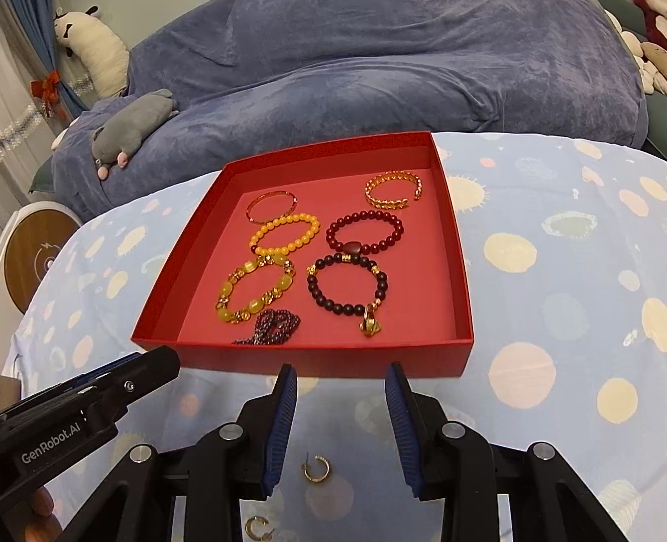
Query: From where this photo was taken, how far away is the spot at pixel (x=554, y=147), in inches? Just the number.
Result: 12.2
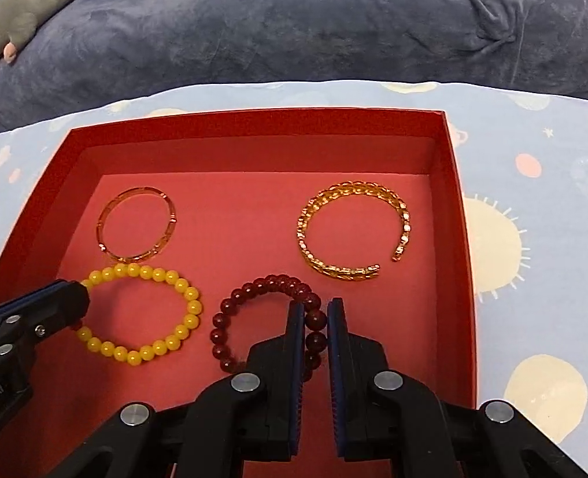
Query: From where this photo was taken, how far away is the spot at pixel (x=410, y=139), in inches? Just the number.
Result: 6.9
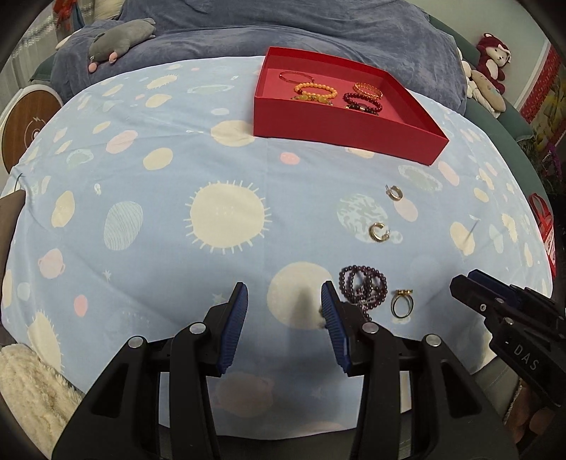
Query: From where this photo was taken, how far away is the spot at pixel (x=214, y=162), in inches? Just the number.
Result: 7.6
